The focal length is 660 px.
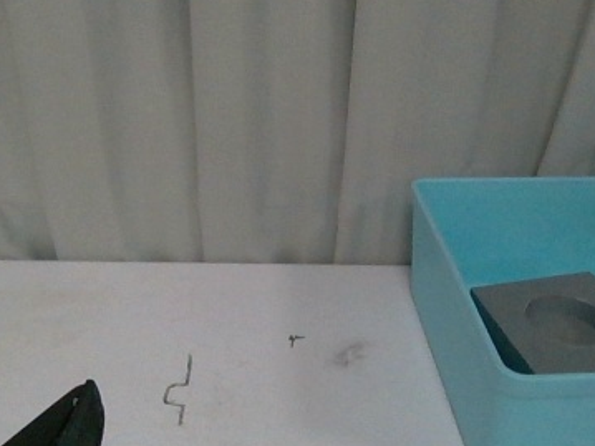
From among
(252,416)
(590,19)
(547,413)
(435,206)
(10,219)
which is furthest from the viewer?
(10,219)

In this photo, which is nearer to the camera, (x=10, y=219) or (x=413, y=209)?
(x=413, y=209)

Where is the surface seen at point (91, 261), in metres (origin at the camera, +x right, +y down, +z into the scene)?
(-0.191, 0.036, 0.614)

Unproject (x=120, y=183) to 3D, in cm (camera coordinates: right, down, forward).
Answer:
(-15.1, -3.3, 56.6)

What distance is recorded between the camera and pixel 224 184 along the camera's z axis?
1.846 ft

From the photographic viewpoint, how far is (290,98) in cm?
52.2

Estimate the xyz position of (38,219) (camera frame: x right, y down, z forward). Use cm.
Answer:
(-23.3, -0.3, 59.6)

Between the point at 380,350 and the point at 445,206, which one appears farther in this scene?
the point at 445,206

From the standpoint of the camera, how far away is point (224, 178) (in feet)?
1.834

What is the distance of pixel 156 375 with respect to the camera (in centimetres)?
48.5

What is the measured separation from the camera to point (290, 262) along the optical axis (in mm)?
617

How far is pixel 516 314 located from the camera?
0.412 m

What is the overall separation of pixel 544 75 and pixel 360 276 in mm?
227

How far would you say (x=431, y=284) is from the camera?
484 millimetres

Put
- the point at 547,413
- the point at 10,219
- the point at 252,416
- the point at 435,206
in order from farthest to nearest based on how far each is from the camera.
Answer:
the point at 10,219 → the point at 435,206 → the point at 252,416 → the point at 547,413

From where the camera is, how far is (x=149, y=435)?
435 millimetres

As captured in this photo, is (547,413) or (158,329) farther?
(158,329)

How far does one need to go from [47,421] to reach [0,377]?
1.463 feet

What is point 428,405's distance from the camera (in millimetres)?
460

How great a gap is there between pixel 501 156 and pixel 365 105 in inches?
5.30

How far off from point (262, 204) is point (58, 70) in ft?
0.643

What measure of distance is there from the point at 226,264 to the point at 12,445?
533 millimetres

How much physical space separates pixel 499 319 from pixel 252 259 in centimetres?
26.7
